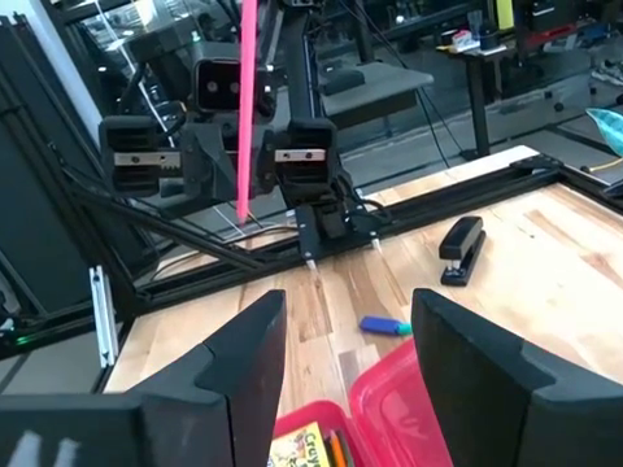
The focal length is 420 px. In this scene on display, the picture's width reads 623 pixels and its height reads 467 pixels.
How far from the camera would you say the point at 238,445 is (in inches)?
2.48

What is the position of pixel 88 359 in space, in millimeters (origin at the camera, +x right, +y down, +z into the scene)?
(-331, 188, 624)

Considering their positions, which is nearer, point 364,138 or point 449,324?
point 449,324

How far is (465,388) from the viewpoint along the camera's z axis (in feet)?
0.25

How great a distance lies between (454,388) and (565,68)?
400.1cm

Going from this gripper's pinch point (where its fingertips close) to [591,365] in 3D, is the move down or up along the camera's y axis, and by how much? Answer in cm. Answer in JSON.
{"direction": "down", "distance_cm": 9.9}

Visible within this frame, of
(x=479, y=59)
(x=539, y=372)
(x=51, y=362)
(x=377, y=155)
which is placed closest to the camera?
(x=539, y=372)

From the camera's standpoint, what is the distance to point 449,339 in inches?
3.22

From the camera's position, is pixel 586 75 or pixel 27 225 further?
pixel 586 75

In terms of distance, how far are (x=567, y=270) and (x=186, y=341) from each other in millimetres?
497

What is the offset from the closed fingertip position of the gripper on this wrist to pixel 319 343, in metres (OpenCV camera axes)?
(-0.001, 0.113, 0.397)

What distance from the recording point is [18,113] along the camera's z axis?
54.4 centimetres

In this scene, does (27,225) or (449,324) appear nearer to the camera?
(449,324)

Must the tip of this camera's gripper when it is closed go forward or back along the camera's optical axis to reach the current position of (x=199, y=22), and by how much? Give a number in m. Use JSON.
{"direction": "forward", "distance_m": 0.247}

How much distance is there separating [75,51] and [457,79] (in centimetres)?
306.4

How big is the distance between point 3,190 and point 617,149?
3.20m

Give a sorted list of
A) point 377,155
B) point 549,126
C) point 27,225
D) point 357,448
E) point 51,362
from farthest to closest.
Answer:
point 377,155, point 549,126, point 27,225, point 51,362, point 357,448

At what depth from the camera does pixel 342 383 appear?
0.44 meters

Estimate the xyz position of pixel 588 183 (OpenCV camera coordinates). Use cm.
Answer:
(40.3, -7.3, 60.3)

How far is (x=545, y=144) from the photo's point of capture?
2.76m

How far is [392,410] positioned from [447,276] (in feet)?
0.68

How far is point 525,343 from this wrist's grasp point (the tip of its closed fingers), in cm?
4.4

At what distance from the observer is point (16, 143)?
21.91 inches

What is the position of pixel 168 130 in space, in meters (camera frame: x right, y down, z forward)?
(-0.105, -0.076, 0.308)

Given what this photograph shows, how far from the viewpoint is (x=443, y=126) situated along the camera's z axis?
3502 mm

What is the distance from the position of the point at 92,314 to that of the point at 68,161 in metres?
0.27

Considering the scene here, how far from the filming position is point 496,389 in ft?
0.22
